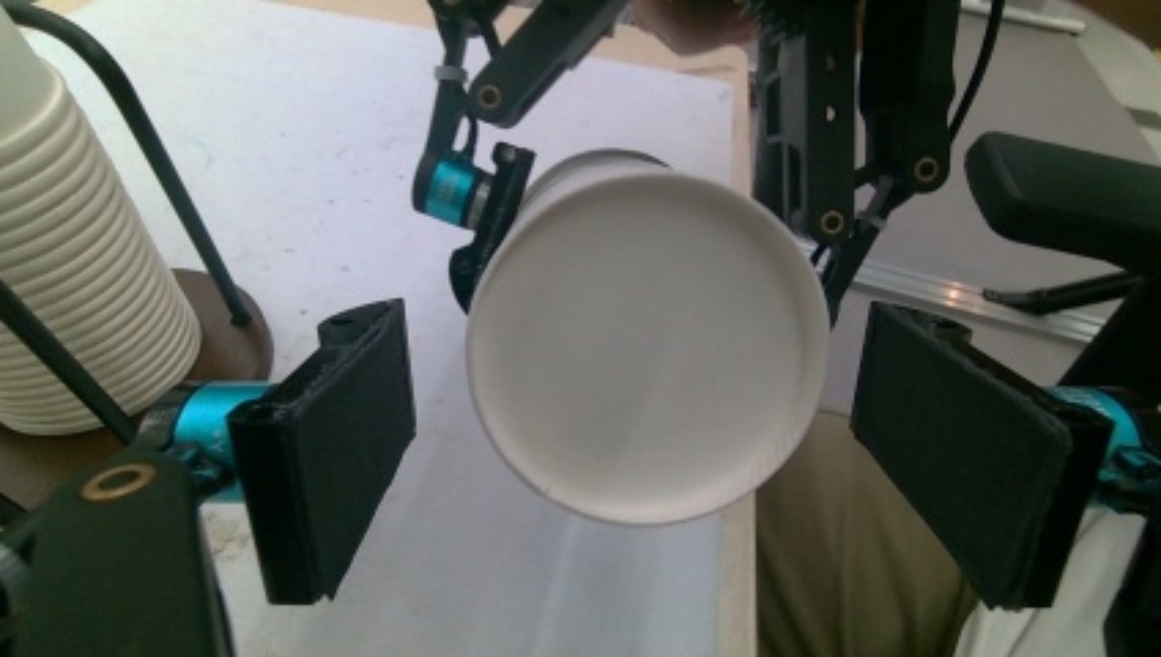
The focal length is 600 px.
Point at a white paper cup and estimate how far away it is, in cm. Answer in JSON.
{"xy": [650, 327], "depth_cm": 8.9}
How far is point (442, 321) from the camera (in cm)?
28.1
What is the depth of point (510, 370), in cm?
8.9
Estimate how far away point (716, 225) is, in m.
0.084
